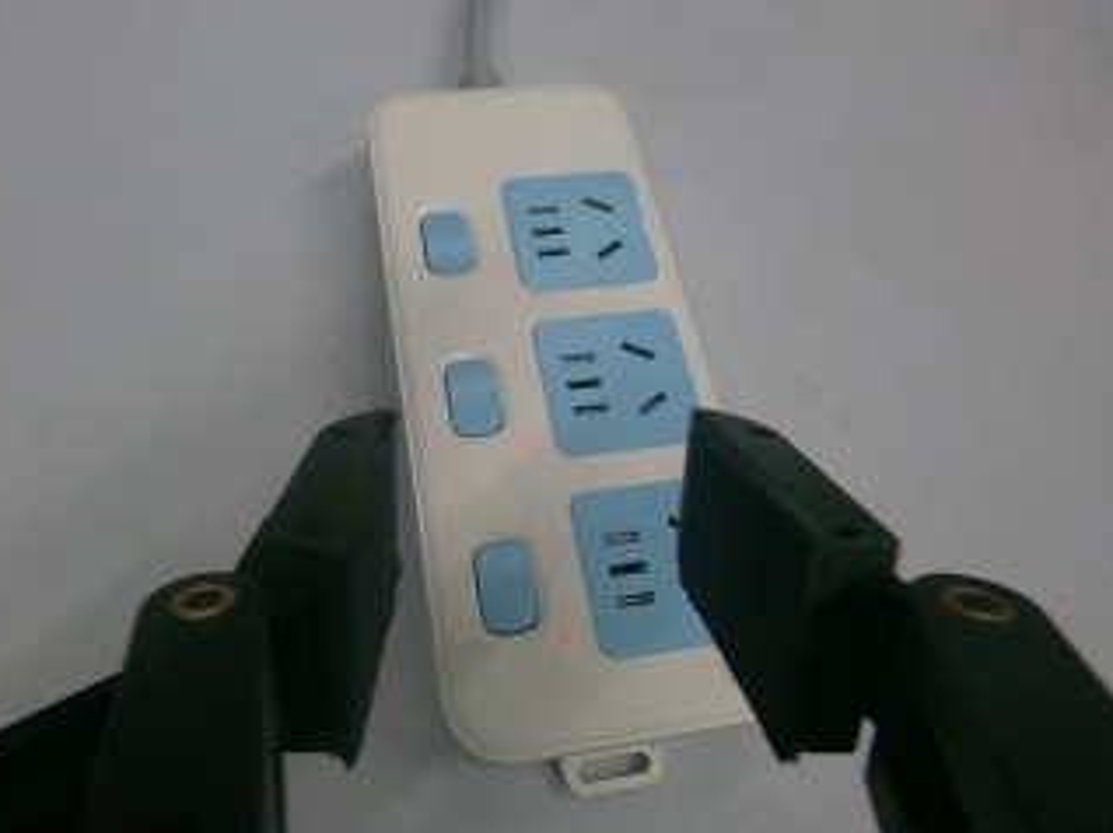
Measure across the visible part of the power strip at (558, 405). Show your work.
True size: about 17.4 cm
Edges: (517, 88), (608, 789)
Apparent size = sqrt((608 - 517)^2 + (789 - 88)^2) = 707 px
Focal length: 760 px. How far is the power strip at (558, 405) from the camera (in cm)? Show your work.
Distance from the camera = focal length * true size / apparent size = 760 * 17.4 / 707 = 18.7 cm
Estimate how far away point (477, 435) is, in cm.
16.6
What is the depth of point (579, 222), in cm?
18.8
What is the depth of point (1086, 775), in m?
0.051
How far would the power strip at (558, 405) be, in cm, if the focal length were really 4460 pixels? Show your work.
Distance from the camera = focal length * true size / apparent size = 4460 * 17.4 / 707 = 109.8 cm
